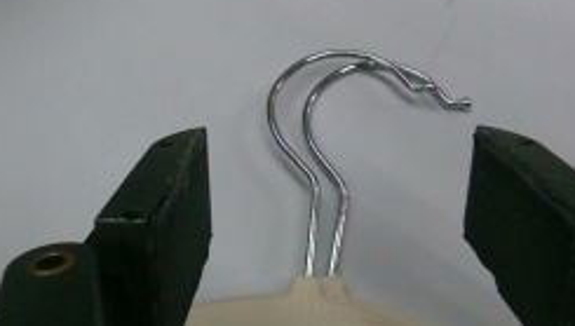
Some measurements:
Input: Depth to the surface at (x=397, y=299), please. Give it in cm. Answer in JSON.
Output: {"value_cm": 13.2}
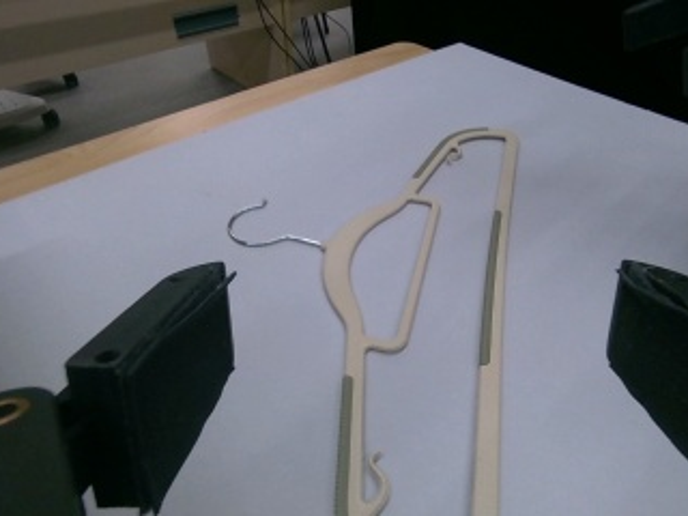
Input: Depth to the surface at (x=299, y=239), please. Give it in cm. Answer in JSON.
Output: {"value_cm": 34.0}
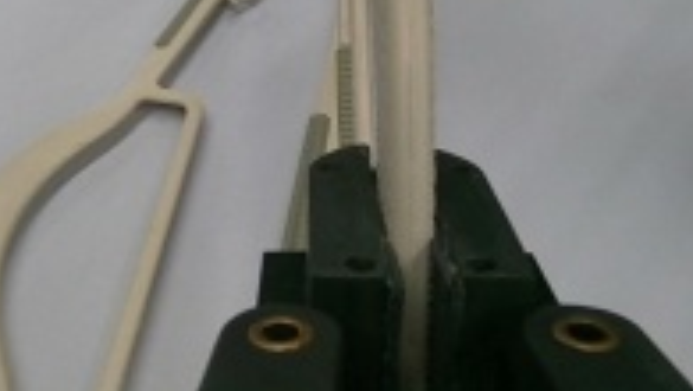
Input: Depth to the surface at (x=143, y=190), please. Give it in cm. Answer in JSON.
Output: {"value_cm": 28.2}
